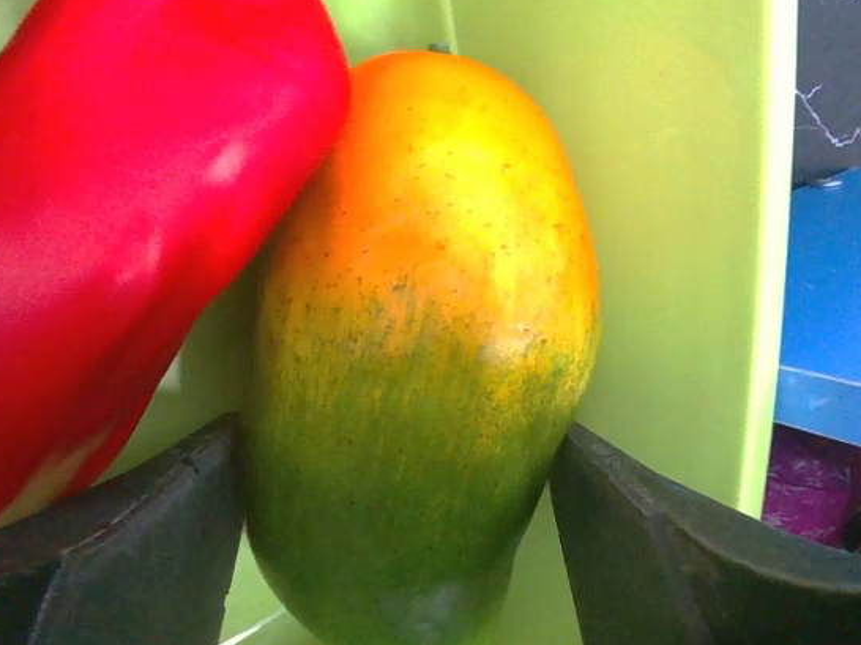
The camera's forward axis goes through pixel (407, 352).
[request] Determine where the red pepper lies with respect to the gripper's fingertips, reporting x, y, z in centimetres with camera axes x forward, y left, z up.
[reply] (-7.1, 4.1, 2.8)
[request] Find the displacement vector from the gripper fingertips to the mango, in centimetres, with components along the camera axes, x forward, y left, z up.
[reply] (-4.3, -0.5, 1.6)
